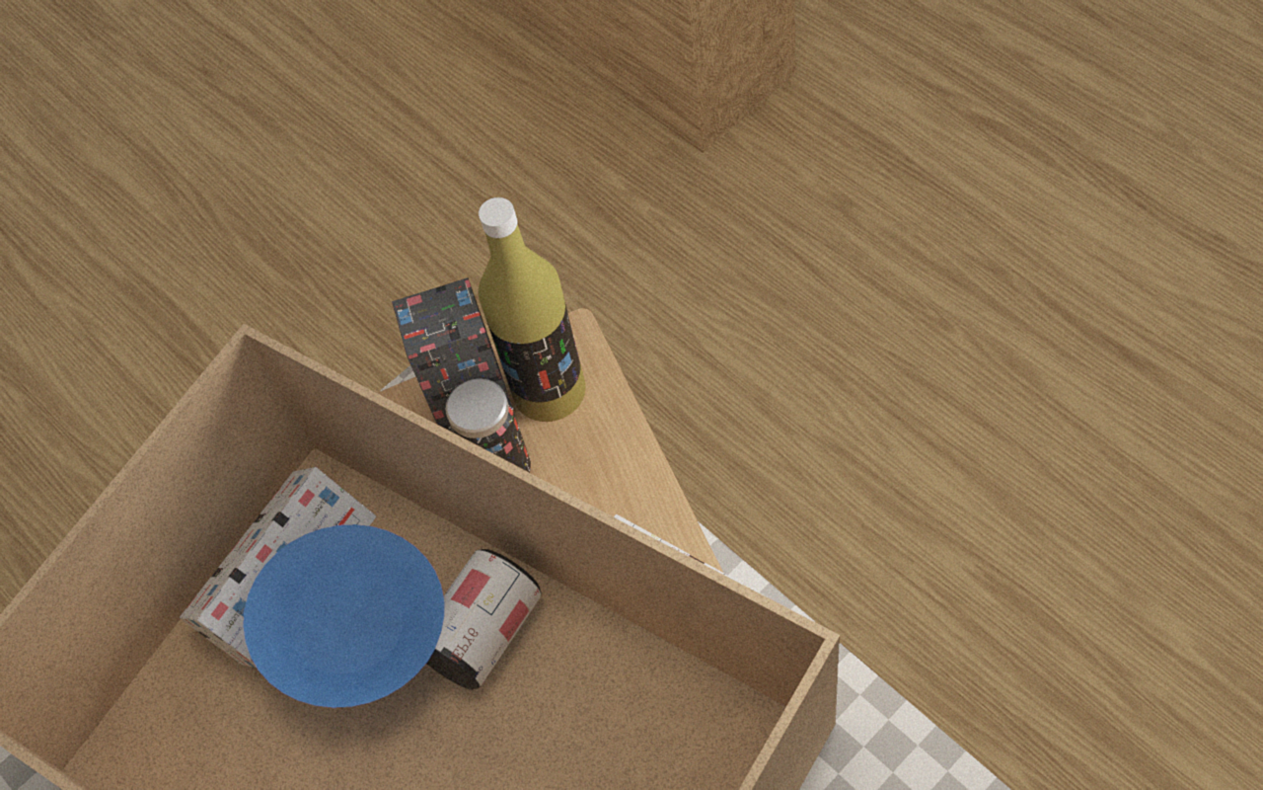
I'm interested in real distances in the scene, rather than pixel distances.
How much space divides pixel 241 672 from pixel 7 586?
1.088 metres

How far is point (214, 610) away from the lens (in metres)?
1.333

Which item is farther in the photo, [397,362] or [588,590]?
[397,362]

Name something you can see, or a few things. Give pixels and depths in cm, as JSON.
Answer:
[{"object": "bottle", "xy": [528, 321], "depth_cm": 135.4}, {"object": "jar", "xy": [487, 421], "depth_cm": 136.6}]

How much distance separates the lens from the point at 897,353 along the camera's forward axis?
2360mm

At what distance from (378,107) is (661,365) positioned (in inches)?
30.69

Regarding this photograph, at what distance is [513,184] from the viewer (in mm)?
2610

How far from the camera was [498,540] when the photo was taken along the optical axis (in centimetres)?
142.0

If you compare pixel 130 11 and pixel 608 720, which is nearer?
pixel 608 720

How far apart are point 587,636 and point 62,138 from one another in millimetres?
1855

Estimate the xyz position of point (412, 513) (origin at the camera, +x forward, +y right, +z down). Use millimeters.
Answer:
(1473, -216, 116)

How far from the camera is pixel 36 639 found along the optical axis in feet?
4.137

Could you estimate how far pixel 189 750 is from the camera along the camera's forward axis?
4.507ft

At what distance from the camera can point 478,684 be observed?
133.8 cm

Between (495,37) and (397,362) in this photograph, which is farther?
(495,37)

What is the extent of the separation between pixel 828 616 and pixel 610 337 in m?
0.591

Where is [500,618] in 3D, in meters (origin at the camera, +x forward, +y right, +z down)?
(1.341, -0.117, 0.201)

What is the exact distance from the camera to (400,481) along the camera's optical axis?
1444 mm
